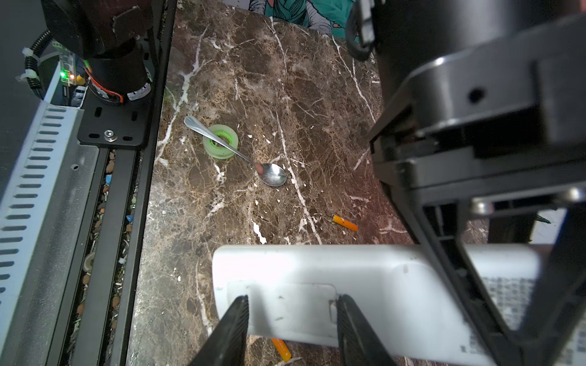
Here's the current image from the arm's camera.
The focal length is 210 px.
> If this photo were mirrored horizontally, which would appear on the right, the green tape roll or the batteries?
(1) the green tape roll
(2) the batteries
1
> To bring the batteries within the gripper's grasp, should the gripper travel toward the camera image's right side?
(1) no
(2) yes
2
> Taking the green tape roll as zero, is the gripper's sideways error toward the camera's right or left?
(1) right
(2) left
1
